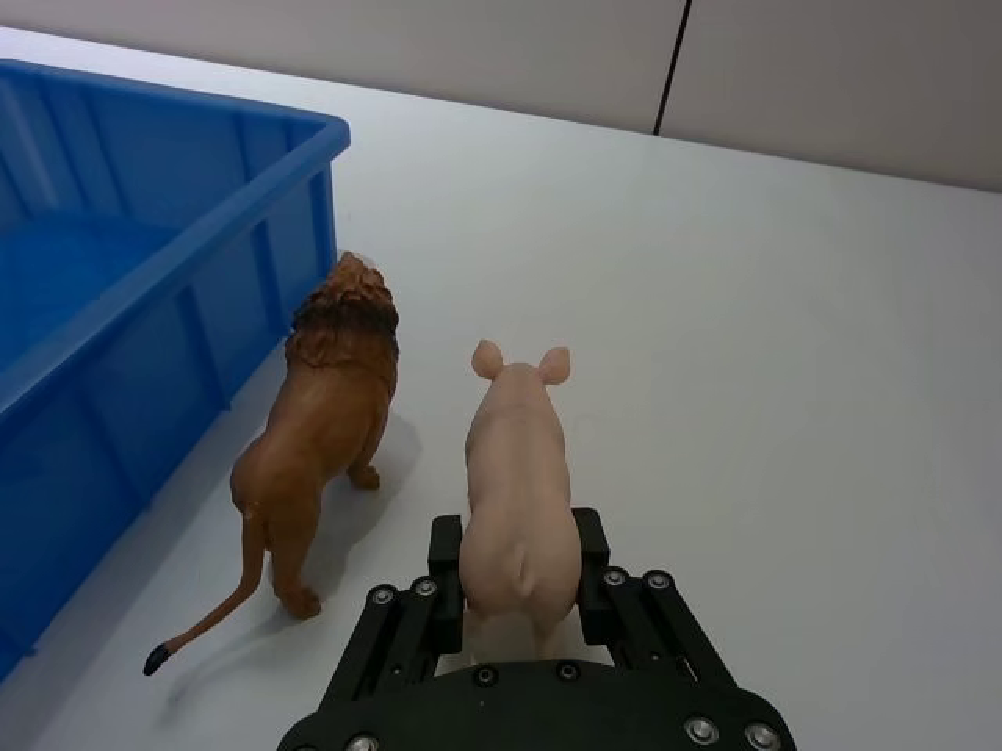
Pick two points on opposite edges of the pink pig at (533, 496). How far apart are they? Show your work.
True size ≈ 2.6 cm
Edge pixels: (469, 493), (570, 499)
Apparent size = √((570 − 469)² + (499 − 493)²) = 101 px
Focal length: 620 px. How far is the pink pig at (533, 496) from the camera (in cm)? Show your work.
Depth = focal length × true size ÷ apparent size = 620 × 2.6 ÷ 101 = 16.0 cm
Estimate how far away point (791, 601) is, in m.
0.198
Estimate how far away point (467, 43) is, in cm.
48.4
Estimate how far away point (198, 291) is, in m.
0.194
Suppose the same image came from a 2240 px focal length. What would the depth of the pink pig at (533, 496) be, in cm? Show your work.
Depth = focal length × true size ÷ apparent size = 2240 × 2.6 ÷ 101 = 57.7 cm
